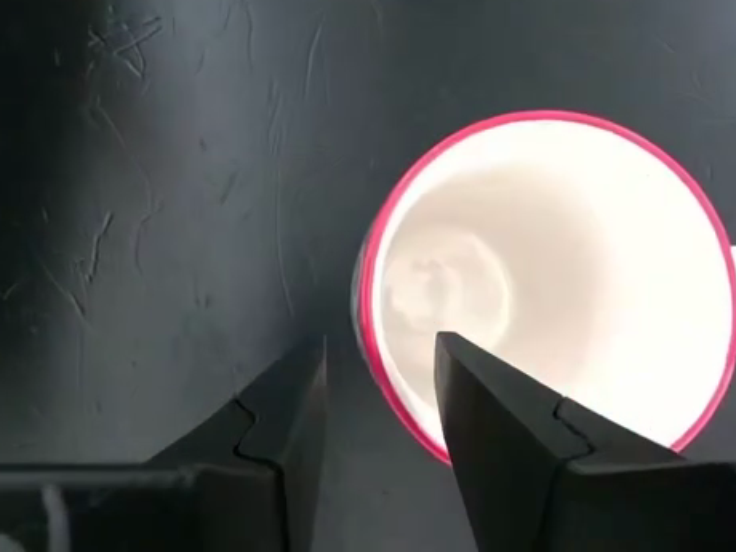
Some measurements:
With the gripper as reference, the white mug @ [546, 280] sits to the right.
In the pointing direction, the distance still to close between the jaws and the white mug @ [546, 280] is 5.7 cm.
